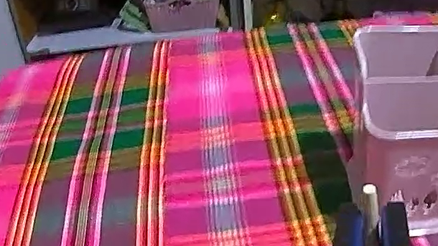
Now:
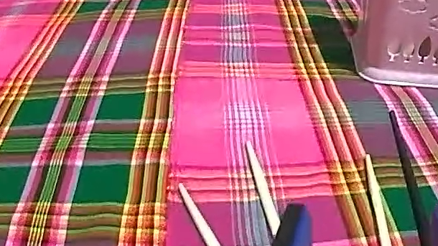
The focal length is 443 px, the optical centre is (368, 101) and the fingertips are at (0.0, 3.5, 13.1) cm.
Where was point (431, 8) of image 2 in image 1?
[434, 165]
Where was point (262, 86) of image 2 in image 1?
out of view
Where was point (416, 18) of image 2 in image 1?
[416, 179]
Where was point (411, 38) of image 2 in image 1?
[414, 193]
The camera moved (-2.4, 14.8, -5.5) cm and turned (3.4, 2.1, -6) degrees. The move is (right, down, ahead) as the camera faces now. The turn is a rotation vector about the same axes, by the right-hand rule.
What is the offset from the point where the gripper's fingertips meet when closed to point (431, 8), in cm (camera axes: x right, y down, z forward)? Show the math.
Match in image 1: (434, 165)
Lens distortion: small
Corrected for the turn = (434, 165) rotated by (-3.4, -2.1, 6) degrees = (410, 197)
Disparity in y = 197 - 8 = 189 px
Pixels from centre = 197 - 101 = 96 px
Depth = (focal length * move down - pixels from centre * move ahead) / disparity = (443 * 14.8 - 96 * (-5.5)) / 189 = (6556.4 - (-528)) / 189 = 7084.4 / 189 = 37.5 cm
Right of the camera ~ 5.5 cm
Down from the camera ~ -8.1 cm
Offset = (right, down, depth) - fingertips = (5.5, -8.1, 37.5) - (0.0, 3.5, 13.1) = (5.5, -11.6, 24.4) cm
If I closed now, would that point be between the fingertips? no
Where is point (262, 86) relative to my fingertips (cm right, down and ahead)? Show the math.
Match in image 1: out of view, so can't triangulate
Depth by eye ~ 35.8 cm
Right of the camera ~ -8.8 cm
Down from the camera ~ -1.2 cm
Offset = (right, down, depth) - fingertips = (-8.8, -1.2, 35.8) - (0.0, 3.5, 13.1) = (-8.8, -4.7, 22.7) cm
If I closed now, would that point be between the fingertips? no
